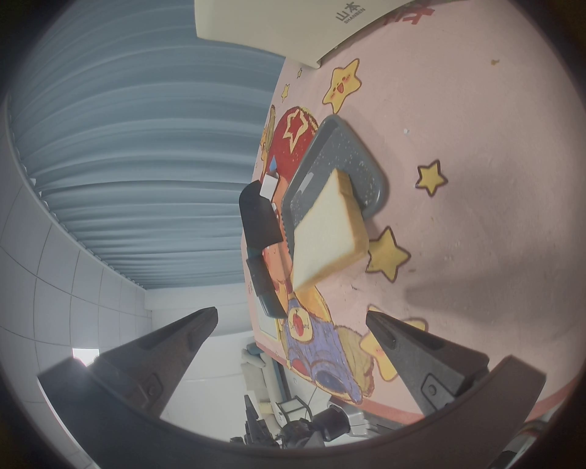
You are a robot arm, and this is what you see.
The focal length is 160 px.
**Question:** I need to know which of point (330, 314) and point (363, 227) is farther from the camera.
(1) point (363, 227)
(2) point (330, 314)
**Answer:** (2)

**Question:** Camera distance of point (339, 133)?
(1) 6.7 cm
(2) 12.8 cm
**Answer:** (2)

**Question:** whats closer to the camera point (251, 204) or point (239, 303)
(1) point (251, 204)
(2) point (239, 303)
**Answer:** (1)

